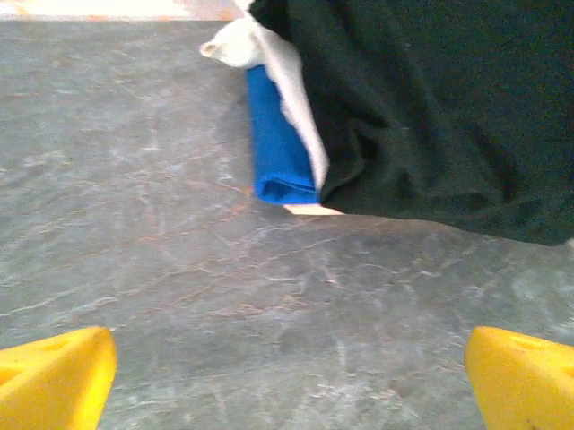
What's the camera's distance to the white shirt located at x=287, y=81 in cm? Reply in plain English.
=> I'd estimate 22.3 cm.
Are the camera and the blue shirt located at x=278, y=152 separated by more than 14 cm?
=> Yes
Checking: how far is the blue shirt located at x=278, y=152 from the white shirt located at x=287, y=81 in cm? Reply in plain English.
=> approx 5.4 cm
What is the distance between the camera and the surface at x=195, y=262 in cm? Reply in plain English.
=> It's 20.1 cm away.
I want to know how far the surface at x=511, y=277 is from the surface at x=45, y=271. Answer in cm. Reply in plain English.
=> Roughly 27.0 cm in a straight line.
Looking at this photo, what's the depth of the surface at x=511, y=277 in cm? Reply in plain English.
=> Maybe 21.3 cm.
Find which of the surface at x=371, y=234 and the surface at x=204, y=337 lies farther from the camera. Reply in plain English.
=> The surface at x=371, y=234, by depth.
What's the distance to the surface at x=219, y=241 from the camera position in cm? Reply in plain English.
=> Roughly 21.1 cm from the viewpoint.
